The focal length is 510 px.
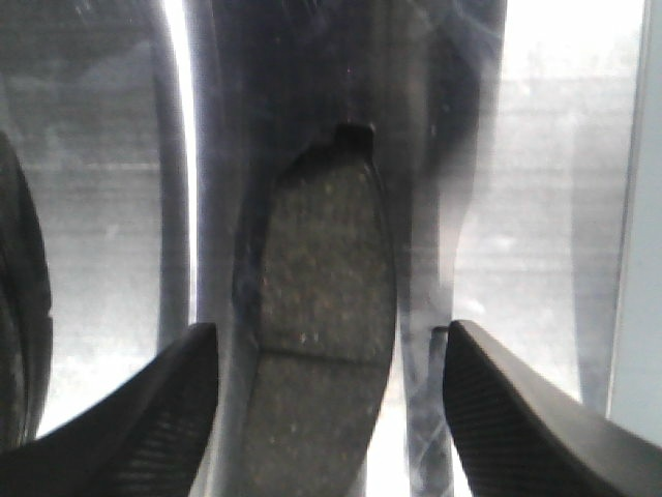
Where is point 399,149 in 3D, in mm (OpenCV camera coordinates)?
(18, -21, 131)

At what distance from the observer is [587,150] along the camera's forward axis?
0.127m

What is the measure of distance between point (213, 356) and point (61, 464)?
56 mm

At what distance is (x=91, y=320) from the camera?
0.150 metres

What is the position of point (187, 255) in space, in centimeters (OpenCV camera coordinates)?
(-4.0, 0.6, 14.4)

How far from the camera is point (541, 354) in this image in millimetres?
139

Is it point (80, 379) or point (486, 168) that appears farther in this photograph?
point (80, 379)

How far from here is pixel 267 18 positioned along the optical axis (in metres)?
0.128

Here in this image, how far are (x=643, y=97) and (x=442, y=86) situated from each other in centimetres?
4.8

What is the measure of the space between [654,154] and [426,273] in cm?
6.2

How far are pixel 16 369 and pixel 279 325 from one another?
0.256 ft

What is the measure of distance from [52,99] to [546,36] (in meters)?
0.128

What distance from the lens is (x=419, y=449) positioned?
0.147 metres

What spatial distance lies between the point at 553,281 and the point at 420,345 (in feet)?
0.127

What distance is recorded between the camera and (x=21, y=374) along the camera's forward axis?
145 mm

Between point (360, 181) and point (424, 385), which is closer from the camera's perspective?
point (360, 181)

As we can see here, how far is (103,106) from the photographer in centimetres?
13.8

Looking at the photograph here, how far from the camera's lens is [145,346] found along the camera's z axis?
6.00 inches

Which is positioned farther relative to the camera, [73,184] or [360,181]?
[73,184]

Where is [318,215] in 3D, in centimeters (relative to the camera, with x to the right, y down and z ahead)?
(-0.3, -0.4, 12.3)

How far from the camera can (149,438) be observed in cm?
7.8
